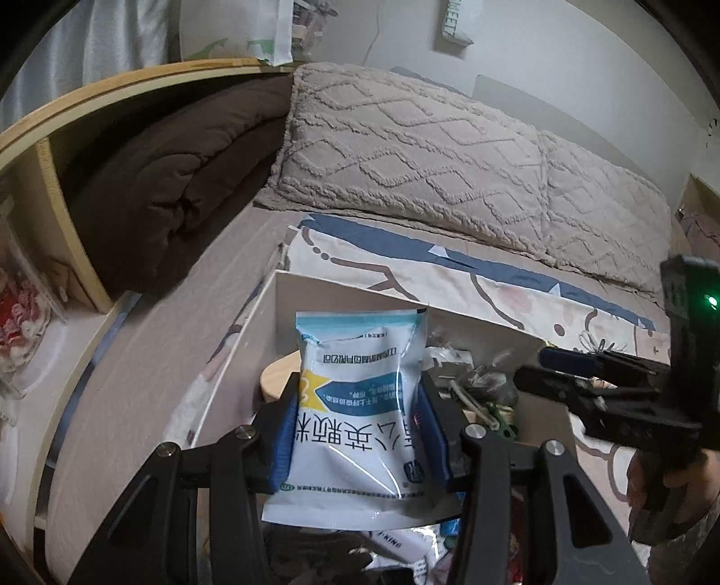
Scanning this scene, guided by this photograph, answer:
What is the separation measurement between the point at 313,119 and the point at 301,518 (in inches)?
23.95

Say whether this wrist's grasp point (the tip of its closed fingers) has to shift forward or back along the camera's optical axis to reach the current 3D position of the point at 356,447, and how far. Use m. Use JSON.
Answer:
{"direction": "back", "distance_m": 0.042}

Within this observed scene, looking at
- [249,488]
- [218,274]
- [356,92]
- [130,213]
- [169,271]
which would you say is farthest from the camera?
[356,92]

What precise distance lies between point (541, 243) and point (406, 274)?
439 mm

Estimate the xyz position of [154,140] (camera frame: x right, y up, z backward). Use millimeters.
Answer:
(-271, 226, -242)

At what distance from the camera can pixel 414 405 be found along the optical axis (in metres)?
0.101

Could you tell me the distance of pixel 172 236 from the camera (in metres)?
0.287

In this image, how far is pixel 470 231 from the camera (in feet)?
1.808

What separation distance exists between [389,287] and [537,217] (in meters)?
0.479

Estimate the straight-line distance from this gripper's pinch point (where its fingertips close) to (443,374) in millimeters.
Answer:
133

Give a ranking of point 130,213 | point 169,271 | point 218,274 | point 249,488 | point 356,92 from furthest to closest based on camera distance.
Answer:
point 356,92 → point 218,274 → point 169,271 → point 130,213 → point 249,488

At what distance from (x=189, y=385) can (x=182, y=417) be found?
0.167 feet

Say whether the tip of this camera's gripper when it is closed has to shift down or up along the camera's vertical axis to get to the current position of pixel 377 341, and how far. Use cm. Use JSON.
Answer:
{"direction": "up", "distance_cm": 2.1}

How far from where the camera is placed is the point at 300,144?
48.1 centimetres

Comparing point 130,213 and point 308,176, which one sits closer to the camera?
point 130,213

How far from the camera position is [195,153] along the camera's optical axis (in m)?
0.268

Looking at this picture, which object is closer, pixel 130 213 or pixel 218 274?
pixel 130 213

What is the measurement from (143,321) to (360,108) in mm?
551

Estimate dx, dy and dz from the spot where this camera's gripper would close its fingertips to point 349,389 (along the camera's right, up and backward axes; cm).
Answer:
(-0.3, 0.4, 2.8)

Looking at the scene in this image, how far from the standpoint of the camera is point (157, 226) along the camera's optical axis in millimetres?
251

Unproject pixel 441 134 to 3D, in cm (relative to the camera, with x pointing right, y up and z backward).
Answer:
(18.2, 37.6, -48.8)

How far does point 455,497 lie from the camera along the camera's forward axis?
0.072 meters

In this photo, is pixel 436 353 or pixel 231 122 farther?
pixel 231 122

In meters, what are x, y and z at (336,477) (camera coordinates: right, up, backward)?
(-0.007, -0.057, -0.081)

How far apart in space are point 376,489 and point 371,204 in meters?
0.521

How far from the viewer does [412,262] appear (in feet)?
1.357

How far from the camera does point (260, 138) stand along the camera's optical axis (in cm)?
41.9
